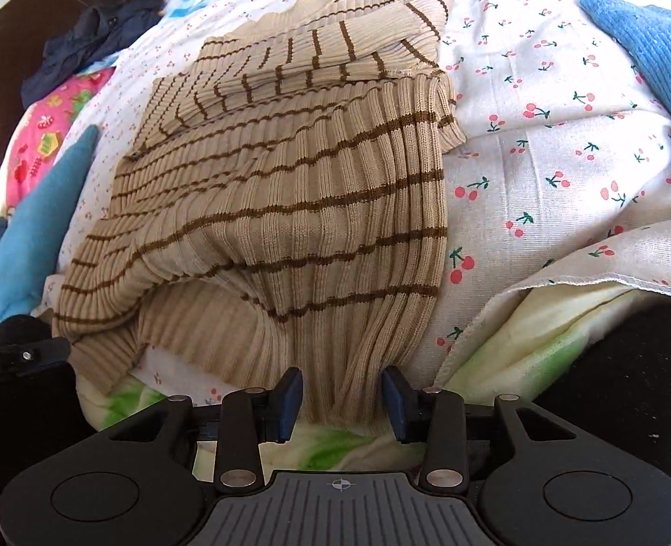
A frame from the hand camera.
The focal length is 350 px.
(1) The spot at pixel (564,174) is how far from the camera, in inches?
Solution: 6 inches
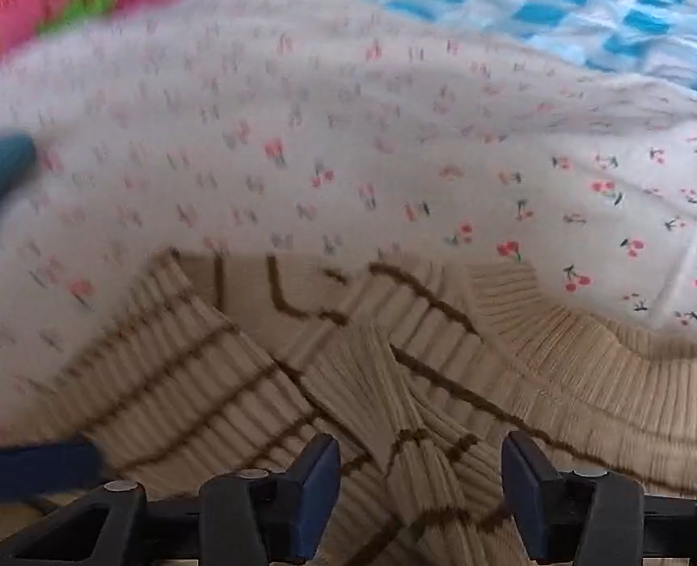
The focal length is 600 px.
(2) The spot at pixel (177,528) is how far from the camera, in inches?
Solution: 3 inches
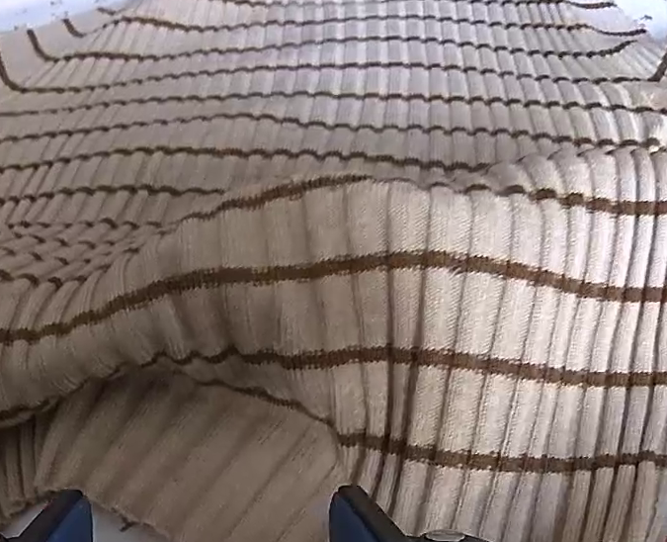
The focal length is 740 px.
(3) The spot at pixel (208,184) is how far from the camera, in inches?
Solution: 13 inches
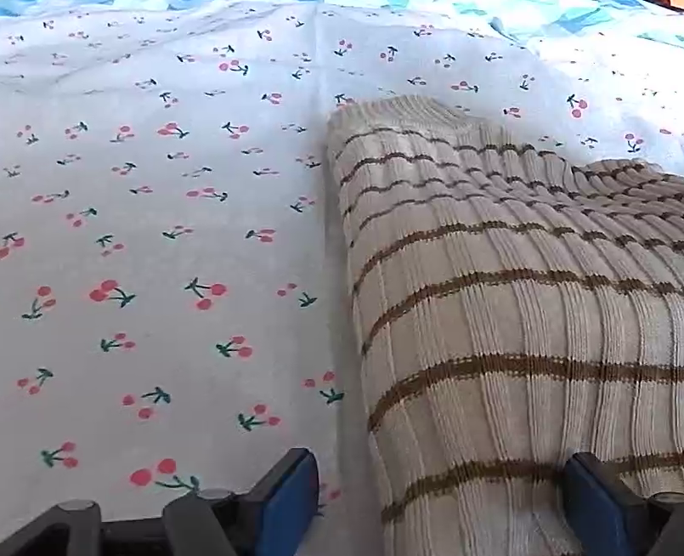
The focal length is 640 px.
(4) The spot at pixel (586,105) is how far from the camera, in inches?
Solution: 16 inches
